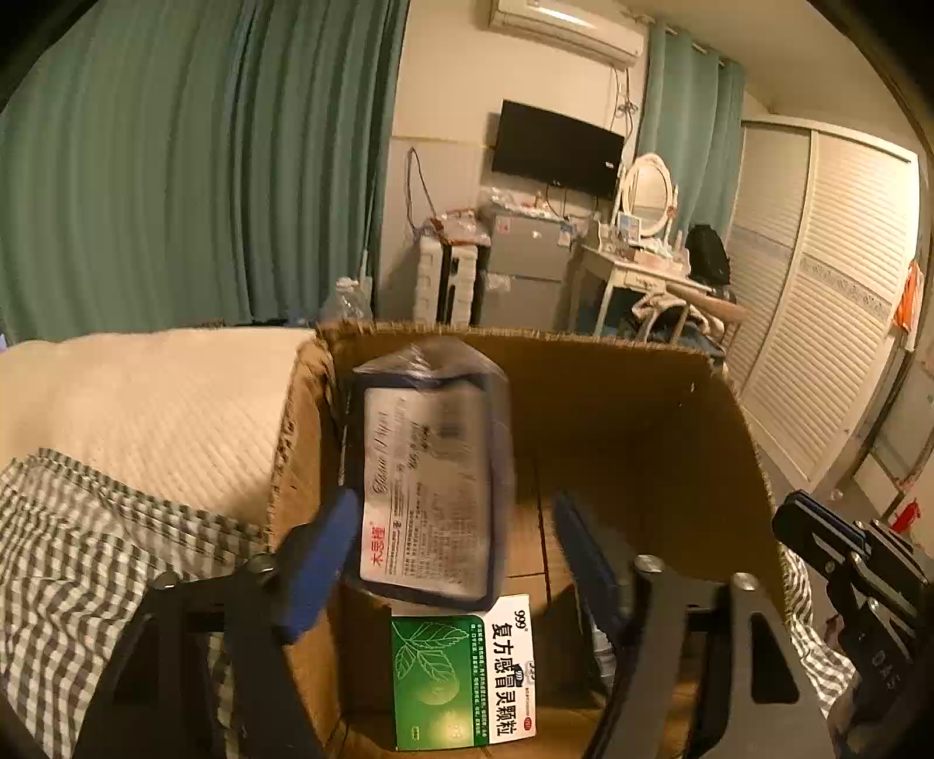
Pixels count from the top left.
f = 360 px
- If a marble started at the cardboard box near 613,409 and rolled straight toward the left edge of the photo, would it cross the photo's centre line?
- yes
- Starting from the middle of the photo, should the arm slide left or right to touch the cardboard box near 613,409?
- right
